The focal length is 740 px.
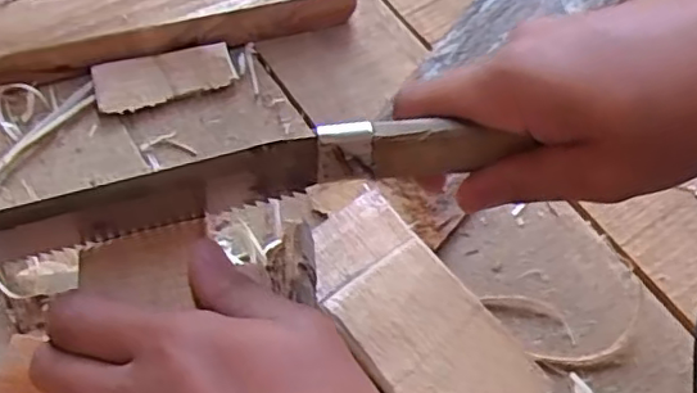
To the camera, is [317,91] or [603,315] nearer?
[603,315]

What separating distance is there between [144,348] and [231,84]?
229mm

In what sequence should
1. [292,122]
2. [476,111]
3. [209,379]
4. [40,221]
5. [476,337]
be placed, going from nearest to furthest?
[209,379] < [476,111] < [40,221] < [476,337] < [292,122]

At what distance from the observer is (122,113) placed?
42.1 centimetres

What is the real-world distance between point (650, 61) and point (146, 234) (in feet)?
0.61

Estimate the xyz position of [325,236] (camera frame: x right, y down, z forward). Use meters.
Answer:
(-0.011, 0.020, 0.359)

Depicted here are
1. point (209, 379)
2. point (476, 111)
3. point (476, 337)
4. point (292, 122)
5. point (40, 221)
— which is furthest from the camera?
point (292, 122)

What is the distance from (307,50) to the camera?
44.8cm

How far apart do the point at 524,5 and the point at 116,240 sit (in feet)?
0.93

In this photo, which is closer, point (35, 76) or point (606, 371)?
point (606, 371)

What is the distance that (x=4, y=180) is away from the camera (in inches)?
15.85

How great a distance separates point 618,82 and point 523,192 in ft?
0.18

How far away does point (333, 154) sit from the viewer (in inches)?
9.86

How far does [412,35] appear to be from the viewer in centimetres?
45.6

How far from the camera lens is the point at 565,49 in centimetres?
23.2

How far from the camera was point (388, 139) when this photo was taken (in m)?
0.25

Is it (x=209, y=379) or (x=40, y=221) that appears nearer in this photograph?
(x=209, y=379)

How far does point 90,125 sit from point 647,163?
1.001ft

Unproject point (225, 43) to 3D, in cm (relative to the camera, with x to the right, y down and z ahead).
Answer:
(-7.3, -9.1, 43.9)

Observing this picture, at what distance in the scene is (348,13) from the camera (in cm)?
45.4

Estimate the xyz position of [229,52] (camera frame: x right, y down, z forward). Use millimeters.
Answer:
(-73, -88, 450)

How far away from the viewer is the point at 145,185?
0.26 metres

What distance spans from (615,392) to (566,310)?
0.04 meters
